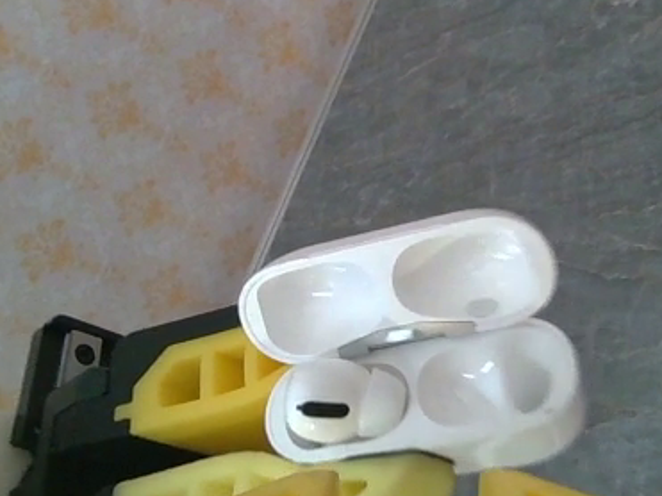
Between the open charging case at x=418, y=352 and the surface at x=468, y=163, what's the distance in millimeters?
~423 millimeters

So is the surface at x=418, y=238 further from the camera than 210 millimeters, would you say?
nope

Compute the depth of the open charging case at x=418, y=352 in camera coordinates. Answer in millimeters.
~131 millimeters

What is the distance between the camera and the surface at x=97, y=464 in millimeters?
~163 millimeters

